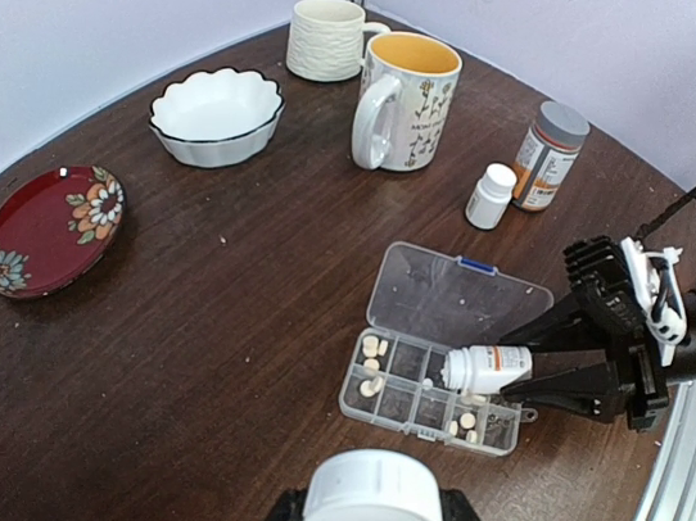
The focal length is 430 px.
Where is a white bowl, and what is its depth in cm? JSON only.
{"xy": [215, 119], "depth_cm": 42.8}
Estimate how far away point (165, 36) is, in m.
0.474
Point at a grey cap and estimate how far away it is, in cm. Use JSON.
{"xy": [559, 121], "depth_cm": 34.4}
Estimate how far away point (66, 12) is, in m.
0.339
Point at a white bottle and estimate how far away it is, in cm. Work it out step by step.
Pixel: (488, 203)
Endpoints: (476, 188), (508, 204)
Size in pixels = sqrt((508 - 476)^2 + (204 - 188)^2) = 36 px
Real size: about 3.3 cm
Depth = focal length * real size / size in pixels = 430 * 3.3 / 36 = 39.4 cm
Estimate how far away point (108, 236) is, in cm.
32.2
